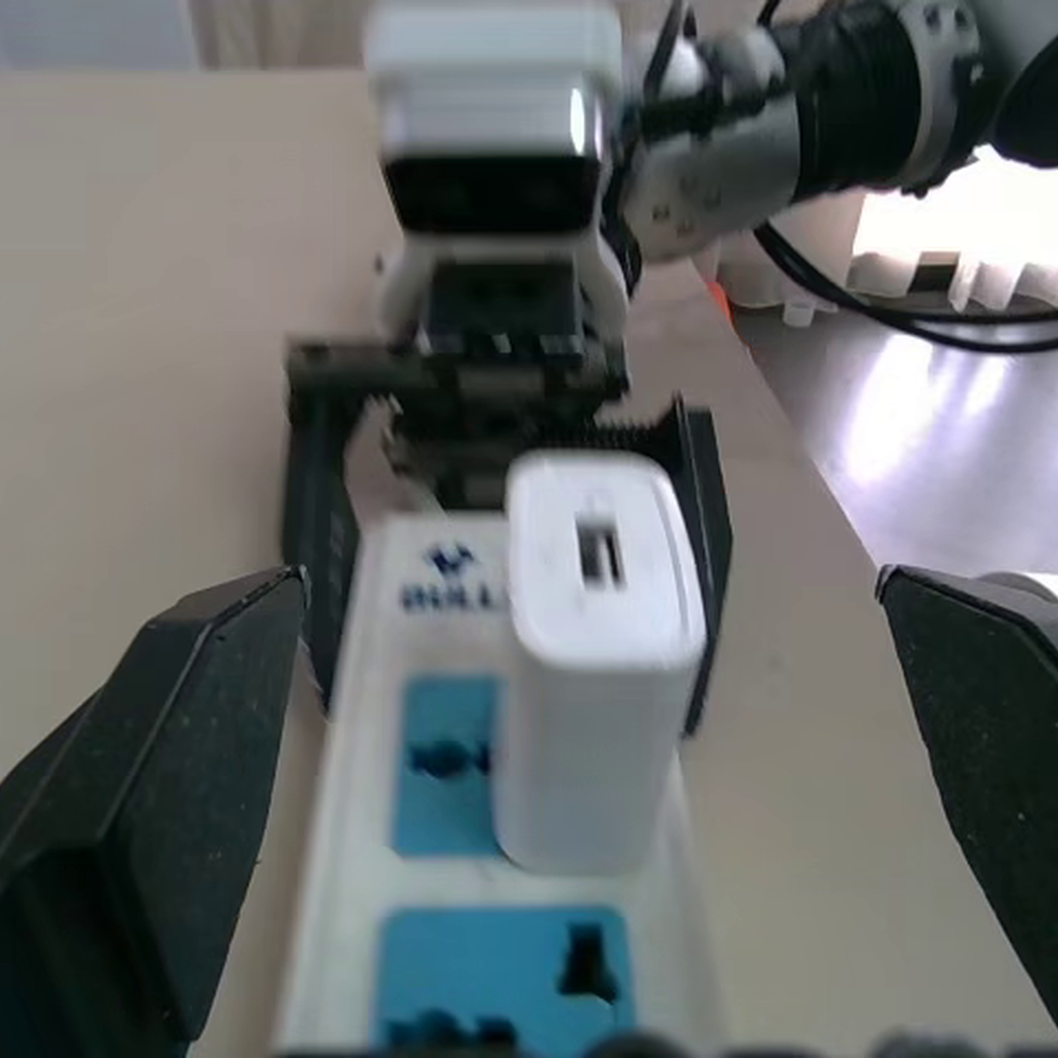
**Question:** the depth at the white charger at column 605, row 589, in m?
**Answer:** ~0.121 m

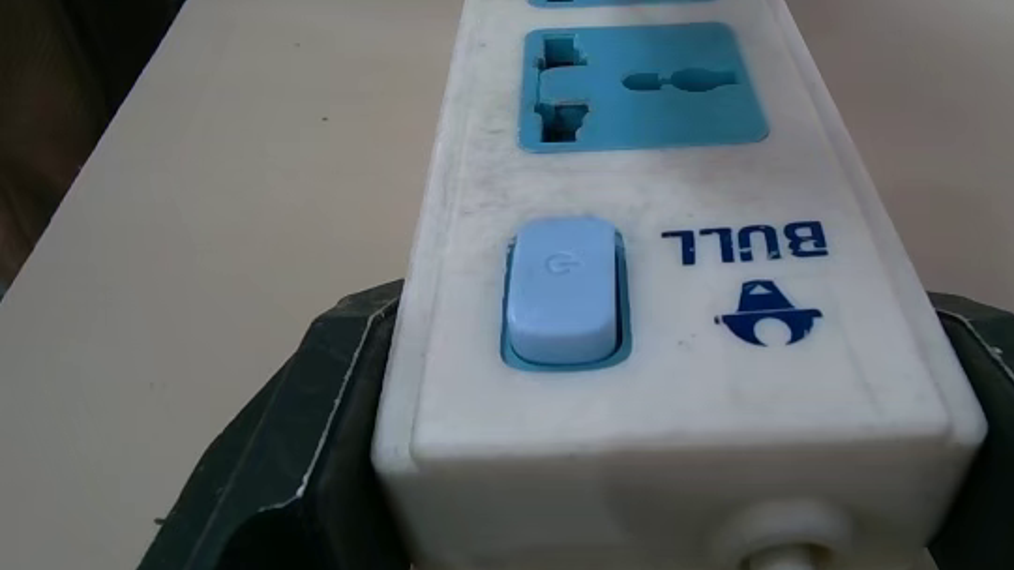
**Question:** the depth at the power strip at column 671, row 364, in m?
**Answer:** ~0.070 m

